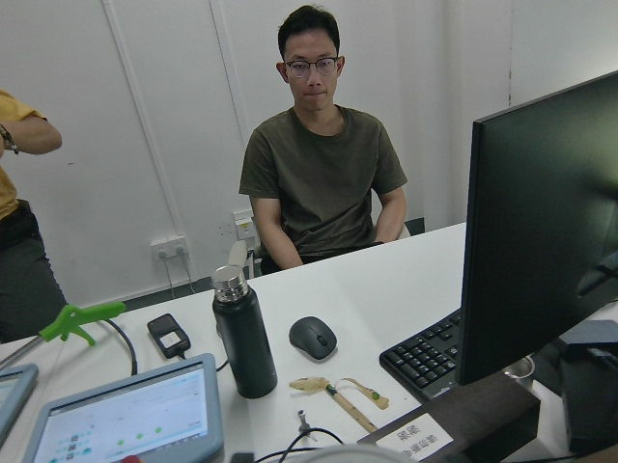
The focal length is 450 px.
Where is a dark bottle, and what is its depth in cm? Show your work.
Pixel: (235, 304)
Endpoints: (221, 336), (263, 326)
Size in the image = sqrt((263 - 221)^2 + (336 - 326)^2) = 43 px
Actual size ≈ 6.6 cm
Depth = focal length * actual size / size in the image = 450 * 6.6 / 43 = 69.1 cm
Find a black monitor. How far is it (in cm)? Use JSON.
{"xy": [542, 231], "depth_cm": 46.1}
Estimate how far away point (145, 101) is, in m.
1.983
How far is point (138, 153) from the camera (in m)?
2.062
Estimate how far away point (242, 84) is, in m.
2.055
